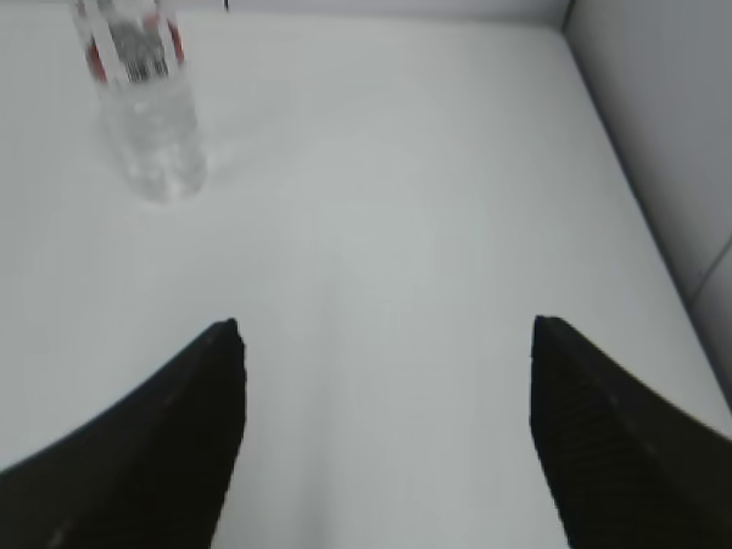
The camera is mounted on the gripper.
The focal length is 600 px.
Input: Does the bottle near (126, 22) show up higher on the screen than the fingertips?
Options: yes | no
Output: yes
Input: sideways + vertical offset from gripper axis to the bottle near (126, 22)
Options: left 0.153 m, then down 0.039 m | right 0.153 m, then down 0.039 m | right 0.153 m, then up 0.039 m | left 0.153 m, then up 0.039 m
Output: left 0.153 m, then up 0.039 m
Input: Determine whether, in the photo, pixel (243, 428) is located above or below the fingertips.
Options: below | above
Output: below
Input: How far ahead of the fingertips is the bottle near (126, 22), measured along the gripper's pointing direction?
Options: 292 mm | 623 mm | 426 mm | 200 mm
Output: 292 mm
